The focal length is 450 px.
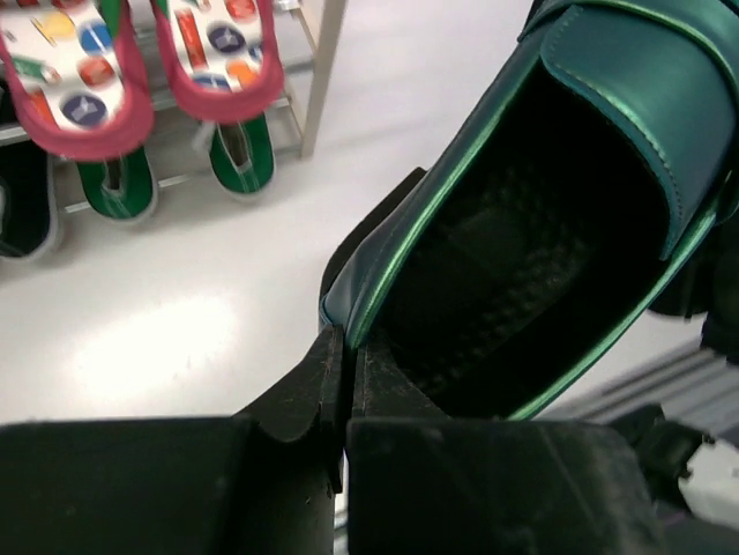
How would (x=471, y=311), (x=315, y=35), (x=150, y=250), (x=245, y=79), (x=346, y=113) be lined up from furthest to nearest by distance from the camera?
(x=346, y=113) → (x=150, y=250) → (x=315, y=35) → (x=245, y=79) → (x=471, y=311)

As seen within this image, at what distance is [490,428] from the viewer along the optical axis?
0.033 metres

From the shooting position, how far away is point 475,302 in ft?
0.614

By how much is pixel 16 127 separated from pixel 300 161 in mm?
296

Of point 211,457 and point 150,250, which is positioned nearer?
point 211,457

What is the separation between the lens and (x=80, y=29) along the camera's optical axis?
0.304 meters

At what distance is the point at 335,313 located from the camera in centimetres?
14.1

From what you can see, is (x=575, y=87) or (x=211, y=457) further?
(x=575, y=87)

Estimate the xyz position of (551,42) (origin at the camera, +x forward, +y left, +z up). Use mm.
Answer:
(118, -47, 64)

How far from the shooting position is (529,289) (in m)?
0.186

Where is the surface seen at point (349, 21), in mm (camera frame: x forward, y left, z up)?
(605, 32, 354)

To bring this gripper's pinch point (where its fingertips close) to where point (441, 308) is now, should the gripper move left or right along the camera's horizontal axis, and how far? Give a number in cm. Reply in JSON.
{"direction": "right", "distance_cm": 3.4}

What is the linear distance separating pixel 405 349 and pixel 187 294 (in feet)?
1.307

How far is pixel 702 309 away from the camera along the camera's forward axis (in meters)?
0.287

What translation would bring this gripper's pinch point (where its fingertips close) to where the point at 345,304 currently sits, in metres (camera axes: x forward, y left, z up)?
(-0.014, 0.002, 0.010)

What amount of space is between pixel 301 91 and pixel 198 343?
0.338 metres

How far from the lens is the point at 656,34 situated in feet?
0.379

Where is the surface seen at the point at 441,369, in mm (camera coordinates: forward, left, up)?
(185, -28, -35)

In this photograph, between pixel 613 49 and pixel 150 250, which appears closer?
pixel 613 49

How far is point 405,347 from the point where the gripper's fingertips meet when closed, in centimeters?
4.1

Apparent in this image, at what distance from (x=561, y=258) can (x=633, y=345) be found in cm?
54.3

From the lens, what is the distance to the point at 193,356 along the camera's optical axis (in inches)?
19.90

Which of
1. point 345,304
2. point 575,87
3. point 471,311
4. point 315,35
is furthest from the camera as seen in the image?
point 315,35

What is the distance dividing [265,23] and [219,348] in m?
0.334

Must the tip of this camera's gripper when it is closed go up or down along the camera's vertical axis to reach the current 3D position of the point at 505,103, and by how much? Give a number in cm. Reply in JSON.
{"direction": "up", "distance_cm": 6.4}

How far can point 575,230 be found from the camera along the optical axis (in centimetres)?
18.3

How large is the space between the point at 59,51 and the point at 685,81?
35.9 cm
